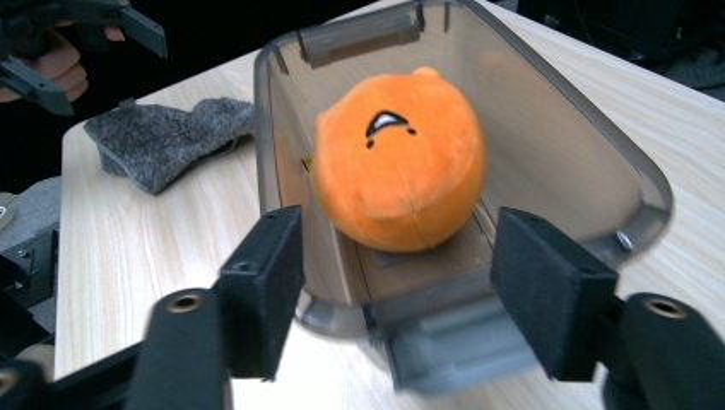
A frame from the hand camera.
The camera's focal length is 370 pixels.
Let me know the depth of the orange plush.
roughly 21.0 cm

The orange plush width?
roughly 11.1 cm

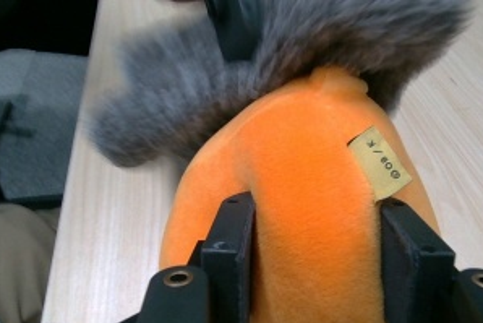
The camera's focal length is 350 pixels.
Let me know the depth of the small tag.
roughly 9.3 cm

